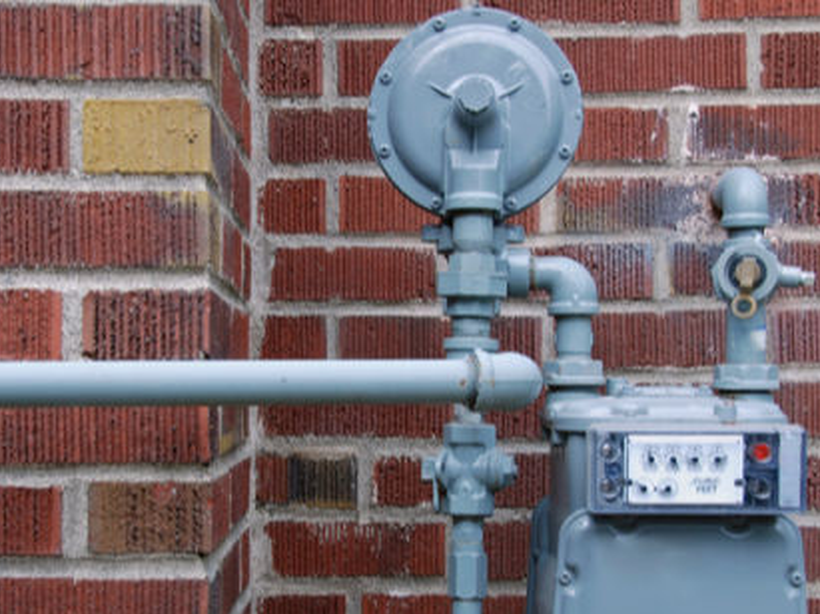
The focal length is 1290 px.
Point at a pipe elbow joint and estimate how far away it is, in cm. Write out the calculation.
Pixel: (743, 200)
Opposite edges: (733, 170), (751, 228)
Span in the image = √((751 - 733)² + (228 - 170)²) = 61 px
True span ≈ 5.2 cm
Distance = focal length × true span / span in the image = 1290 × 5.2 / 61 = 110.0 cm
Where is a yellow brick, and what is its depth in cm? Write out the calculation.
Pixel: (146, 136)
Opposite edges: (82, 136), (210, 138)
Span in the image = √((210 - 82)² + (138 - 136)²) = 128 px
True span ≈ 10.1 cm
Distance = focal length × true span / span in the image = 1290 × 10.1 / 128 = 101.8 cm
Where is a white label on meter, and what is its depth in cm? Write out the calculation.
Pixel: (685, 471)
Opposite edges: (625, 469), (743, 471)
Span in the image = √((743 - 625)² + (471 - 469)²) = 118 px
True span ≈ 8.8 cm
Distance = focal length × true span / span in the image = 1290 × 8.8 / 118 = 96.2 cm
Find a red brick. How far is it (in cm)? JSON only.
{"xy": [799, 254], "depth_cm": 119.5}
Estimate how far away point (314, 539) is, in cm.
121.3
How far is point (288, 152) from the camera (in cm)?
121.7
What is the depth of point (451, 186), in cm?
101.7
